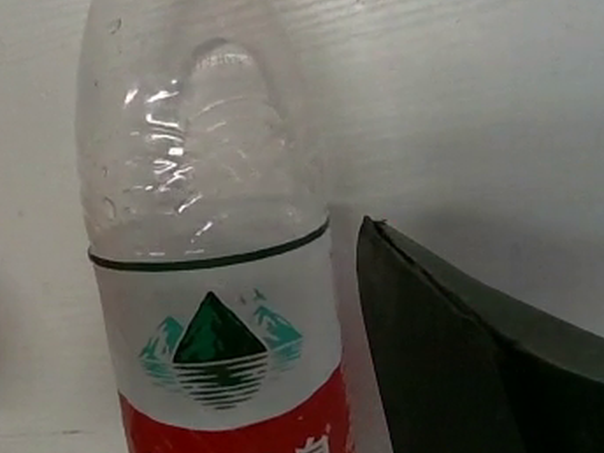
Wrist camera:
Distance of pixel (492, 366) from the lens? 3.5in
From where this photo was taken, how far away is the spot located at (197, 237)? 6.1in
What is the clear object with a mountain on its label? A plastic bottle
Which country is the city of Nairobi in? Kenya
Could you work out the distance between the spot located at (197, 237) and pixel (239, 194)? 0.6in
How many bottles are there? There is one bottle.
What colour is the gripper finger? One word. Black
